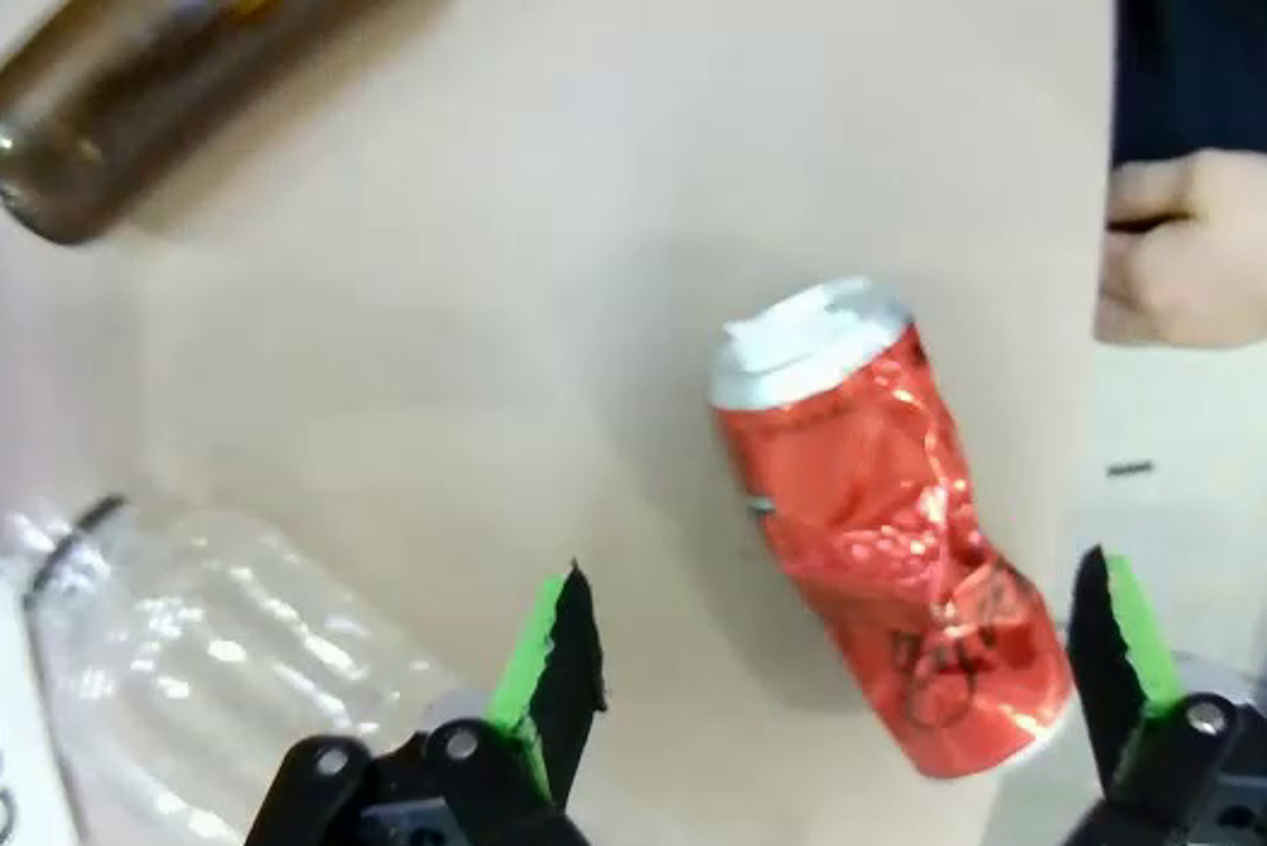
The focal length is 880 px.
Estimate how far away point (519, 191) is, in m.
0.215
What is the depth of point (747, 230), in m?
0.220
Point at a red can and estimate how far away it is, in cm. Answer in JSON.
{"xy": [832, 413], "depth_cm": 18.0}
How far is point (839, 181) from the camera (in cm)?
22.1
